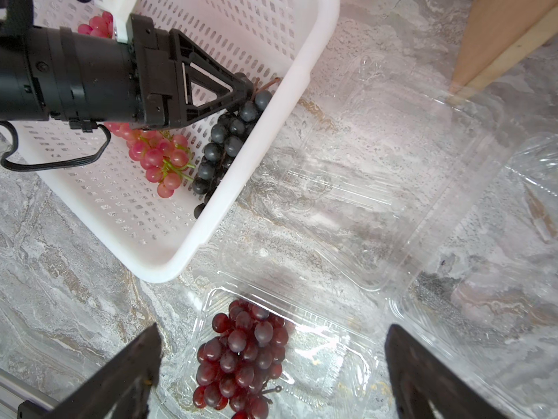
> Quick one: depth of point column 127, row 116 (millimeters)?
178 mm
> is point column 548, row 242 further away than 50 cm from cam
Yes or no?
No
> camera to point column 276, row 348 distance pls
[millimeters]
249 mm
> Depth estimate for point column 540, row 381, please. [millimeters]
227 mm
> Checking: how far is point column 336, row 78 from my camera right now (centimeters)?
26 cm
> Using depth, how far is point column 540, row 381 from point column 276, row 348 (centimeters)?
24 cm
